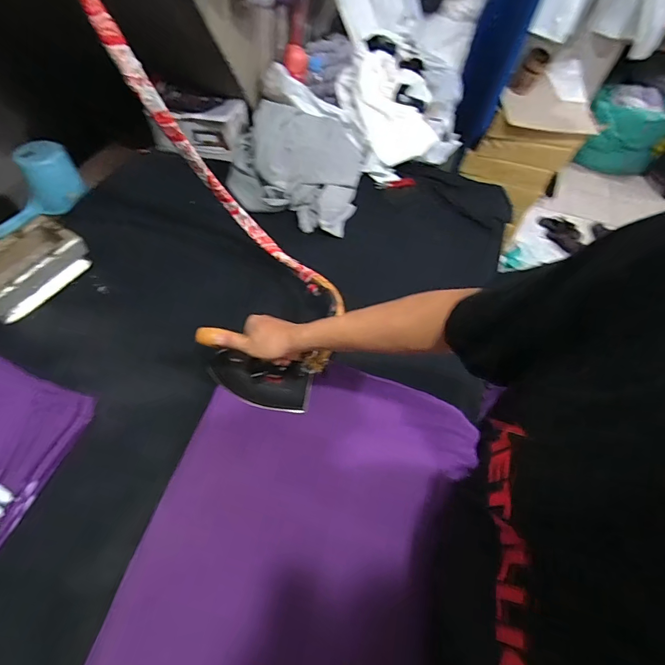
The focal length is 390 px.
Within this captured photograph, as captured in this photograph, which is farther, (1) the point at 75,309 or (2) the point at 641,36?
(2) the point at 641,36

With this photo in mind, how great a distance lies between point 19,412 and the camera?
0.582 meters

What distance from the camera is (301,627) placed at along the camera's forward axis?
494 millimetres

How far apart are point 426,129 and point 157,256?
2.646ft

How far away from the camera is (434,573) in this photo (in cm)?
56.4

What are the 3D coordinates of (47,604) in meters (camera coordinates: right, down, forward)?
(-0.376, 0.358, 0.475)

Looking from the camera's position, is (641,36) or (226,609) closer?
(226,609)

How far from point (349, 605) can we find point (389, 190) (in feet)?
3.169

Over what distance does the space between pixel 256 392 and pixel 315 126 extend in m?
0.715

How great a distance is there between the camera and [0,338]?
702 mm

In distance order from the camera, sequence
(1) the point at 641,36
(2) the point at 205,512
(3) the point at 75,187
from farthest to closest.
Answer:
(1) the point at 641,36 > (3) the point at 75,187 > (2) the point at 205,512

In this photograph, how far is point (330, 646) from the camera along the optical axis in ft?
1.592

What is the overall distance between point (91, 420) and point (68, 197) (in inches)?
26.24

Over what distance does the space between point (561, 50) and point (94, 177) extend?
1.695 metres

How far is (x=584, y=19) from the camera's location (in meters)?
1.522

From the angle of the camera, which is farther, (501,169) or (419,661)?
(501,169)

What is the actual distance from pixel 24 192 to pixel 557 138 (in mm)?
1834

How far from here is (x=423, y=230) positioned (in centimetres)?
108.3

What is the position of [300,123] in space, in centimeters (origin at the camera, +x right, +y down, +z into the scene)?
(-8.6, -52.1, 98.5)

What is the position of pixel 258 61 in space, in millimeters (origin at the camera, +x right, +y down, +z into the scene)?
(-194, -695, 1006)

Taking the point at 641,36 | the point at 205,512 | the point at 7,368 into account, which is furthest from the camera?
the point at 641,36

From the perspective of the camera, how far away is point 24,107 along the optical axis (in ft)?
3.271

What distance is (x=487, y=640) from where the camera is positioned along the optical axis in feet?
1.669
